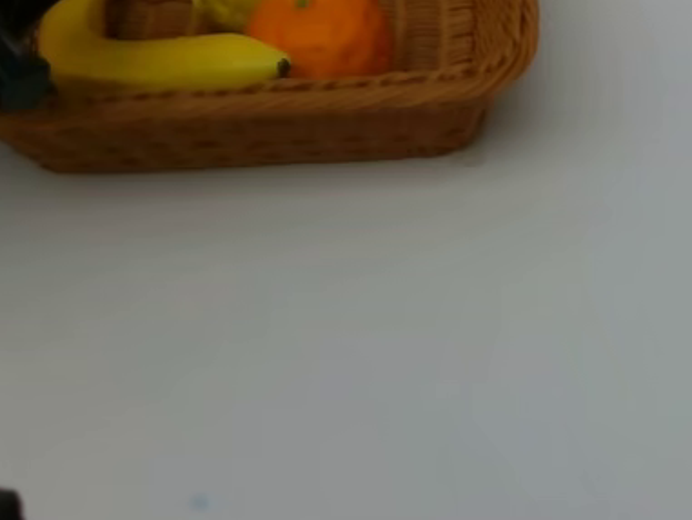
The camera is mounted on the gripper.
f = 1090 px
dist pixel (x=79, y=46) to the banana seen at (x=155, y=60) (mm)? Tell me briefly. Straight-line distance, pixel (x=79, y=46) to the banana seen at (x=155, y=60): 50 millimeters.
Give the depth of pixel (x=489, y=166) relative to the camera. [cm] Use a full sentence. The distance between the lens and pixel (x=489, y=166) is 55.1 centimeters.
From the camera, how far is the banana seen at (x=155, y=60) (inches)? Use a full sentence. The camera is separated from the banana seen at (x=155, y=60) by 21.5 inches.
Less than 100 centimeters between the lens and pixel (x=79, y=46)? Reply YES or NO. YES
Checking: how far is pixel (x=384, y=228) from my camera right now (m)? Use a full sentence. The depth of pixel (x=384, y=228) is 0.533 meters.
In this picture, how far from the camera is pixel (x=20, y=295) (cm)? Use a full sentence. The camera is separated from pixel (x=20, y=295) by 54.3 centimeters.
